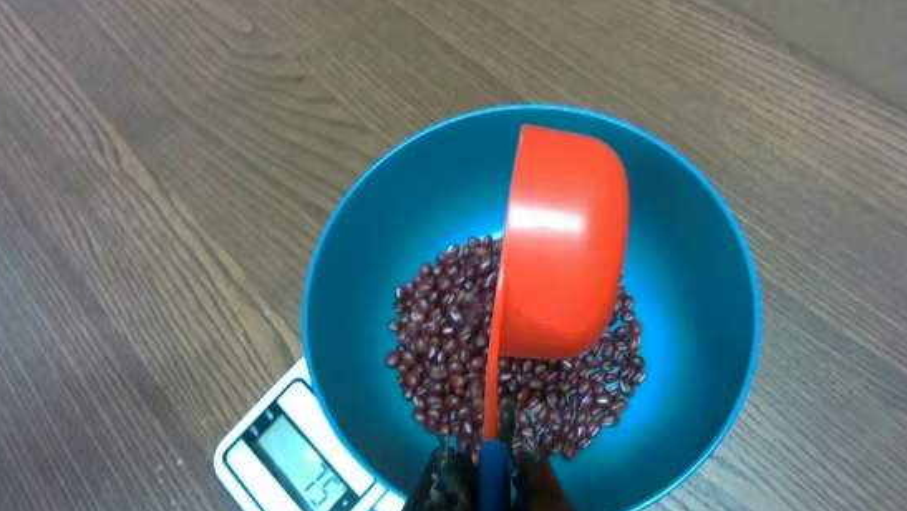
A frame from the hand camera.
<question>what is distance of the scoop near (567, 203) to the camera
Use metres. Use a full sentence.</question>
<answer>From where the picture was taken, the scoop near (567, 203) is about 0.136 m away.</answer>
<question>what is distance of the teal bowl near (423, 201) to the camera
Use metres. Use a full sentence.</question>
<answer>From where the picture was taken, the teal bowl near (423, 201) is about 0.253 m away.</answer>
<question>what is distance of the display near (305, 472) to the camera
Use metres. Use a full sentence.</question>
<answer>From where the picture was taken, the display near (305, 472) is about 0.261 m away.</answer>
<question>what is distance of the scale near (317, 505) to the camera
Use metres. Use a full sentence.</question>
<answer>From where the picture was taken, the scale near (317, 505) is about 0.255 m away.</answer>
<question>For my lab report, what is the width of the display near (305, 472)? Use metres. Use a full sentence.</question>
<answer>A gripper closing on the display near (305, 472) needs an opening of about 0.020 m.</answer>
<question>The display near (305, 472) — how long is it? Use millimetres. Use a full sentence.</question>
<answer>The longest visible dimension of the display near (305, 472) is 52 mm.</answer>
